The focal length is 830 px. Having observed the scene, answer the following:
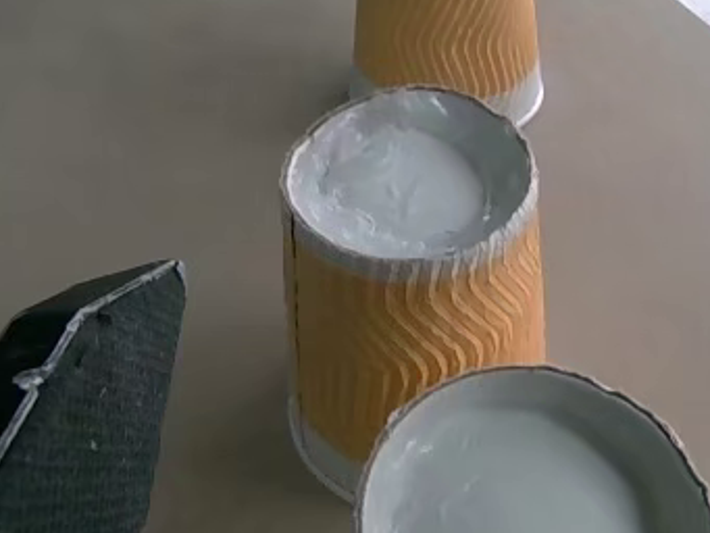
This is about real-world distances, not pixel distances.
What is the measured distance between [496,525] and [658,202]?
176 mm

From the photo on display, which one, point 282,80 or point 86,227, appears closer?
point 86,227

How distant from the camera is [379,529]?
0.12 metres

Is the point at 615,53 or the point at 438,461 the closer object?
the point at 438,461

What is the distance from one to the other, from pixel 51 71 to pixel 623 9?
0.25 metres

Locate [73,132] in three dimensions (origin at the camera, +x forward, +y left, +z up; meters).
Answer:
(0.317, 0.108, 0.052)

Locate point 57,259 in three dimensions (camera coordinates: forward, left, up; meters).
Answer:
(0.274, 0.097, 0.003)

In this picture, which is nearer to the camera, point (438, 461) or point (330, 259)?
point (438, 461)

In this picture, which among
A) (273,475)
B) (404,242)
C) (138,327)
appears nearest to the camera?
(138,327)

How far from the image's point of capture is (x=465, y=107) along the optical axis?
179mm

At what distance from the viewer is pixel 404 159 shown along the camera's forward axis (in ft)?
0.58

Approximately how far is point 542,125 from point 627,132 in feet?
0.10

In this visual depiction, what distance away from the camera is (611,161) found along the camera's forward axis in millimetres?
285

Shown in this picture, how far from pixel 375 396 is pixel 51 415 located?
4.58 inches

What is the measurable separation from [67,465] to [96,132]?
26.4cm

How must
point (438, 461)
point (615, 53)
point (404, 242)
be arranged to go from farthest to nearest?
point (615, 53) > point (404, 242) > point (438, 461)

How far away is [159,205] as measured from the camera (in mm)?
287

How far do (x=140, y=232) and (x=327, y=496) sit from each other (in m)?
0.12

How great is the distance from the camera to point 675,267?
251 mm

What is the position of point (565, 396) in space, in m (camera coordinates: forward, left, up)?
(0.135, -0.035, -0.021)

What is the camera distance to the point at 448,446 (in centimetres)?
13.3

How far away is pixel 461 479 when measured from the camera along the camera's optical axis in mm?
130

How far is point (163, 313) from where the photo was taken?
96 millimetres
